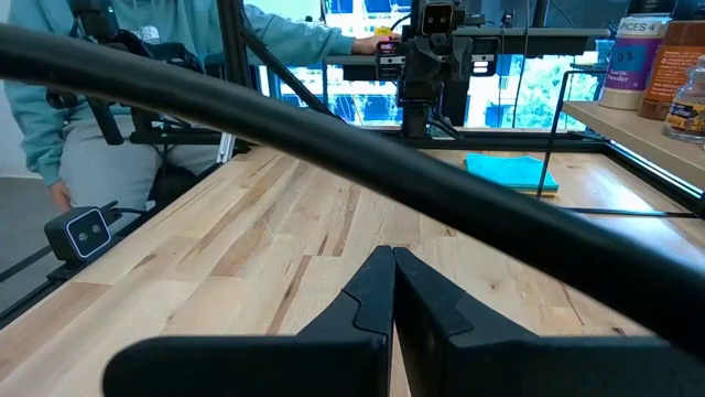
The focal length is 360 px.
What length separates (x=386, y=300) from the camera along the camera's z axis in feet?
0.232

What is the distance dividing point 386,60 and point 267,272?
1.211ft

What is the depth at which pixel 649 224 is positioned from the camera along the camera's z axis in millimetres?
450

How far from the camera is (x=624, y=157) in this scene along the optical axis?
2.101 ft

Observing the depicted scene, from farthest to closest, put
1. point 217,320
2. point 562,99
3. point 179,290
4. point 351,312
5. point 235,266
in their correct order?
point 562,99
point 235,266
point 179,290
point 217,320
point 351,312

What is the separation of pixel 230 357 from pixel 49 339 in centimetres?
37.6

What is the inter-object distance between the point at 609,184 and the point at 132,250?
68.1 cm

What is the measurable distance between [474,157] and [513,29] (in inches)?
21.80

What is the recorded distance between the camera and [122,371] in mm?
35

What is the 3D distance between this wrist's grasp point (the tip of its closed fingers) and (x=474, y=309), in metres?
0.044

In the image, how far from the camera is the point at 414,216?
477mm

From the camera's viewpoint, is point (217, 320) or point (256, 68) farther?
point (256, 68)

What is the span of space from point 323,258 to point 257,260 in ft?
0.239

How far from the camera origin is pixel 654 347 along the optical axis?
3.4 cm

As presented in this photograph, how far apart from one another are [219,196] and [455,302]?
1.743 ft

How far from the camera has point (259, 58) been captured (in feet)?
2.416

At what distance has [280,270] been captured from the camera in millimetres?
377

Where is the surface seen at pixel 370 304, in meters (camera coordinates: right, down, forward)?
(0.002, 0.020, 0.069)

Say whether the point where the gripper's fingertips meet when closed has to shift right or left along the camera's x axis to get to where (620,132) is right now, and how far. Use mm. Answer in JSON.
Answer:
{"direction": "right", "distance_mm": 215}

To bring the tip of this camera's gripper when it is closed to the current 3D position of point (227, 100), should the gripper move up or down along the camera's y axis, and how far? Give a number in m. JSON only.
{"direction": "up", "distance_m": 0.031}

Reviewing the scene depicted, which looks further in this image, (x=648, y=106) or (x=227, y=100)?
(x=648, y=106)

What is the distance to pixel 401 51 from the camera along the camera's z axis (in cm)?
54.3

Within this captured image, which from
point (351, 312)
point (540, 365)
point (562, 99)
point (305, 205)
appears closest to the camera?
point (540, 365)

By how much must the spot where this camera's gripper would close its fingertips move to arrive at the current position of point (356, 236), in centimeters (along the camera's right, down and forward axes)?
(-1.4, 2.5, 32.6)

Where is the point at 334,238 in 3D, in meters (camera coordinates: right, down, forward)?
(-0.030, 0.046, 0.433)

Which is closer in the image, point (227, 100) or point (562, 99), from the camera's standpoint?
point (227, 100)

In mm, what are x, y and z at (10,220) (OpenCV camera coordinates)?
(-1922, 106, 1951)
